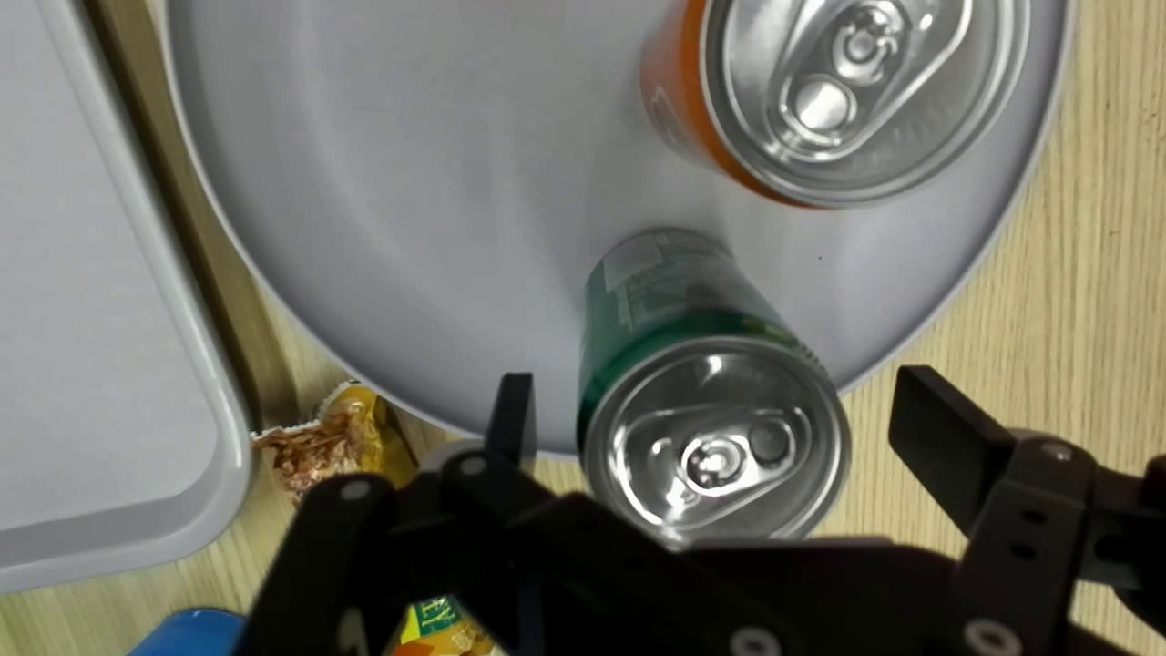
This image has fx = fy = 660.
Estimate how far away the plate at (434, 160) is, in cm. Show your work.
Physical size ≈ 24.8 cm
Edge pixels: (227, 226), (1000, 226)
Size in pixels = 1000 - 227 = 773 px
Distance from the camera = focal length · physical size / size in pixels = 660 · 24.8 / 773 = 21.2 cm
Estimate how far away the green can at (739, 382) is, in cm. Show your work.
Physical size ≈ 5.0 cm
Edge pixels: (580, 393), (827, 377)
Size in pixels = √((827 - 580)² + (393 - 377)²) = 248 px
Distance from the camera = focal length · physical size / size in pixels = 660 · 5.0 / 248 = 13.3 cm
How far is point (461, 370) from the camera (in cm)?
23.9
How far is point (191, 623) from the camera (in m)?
0.273
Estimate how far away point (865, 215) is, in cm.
22.2
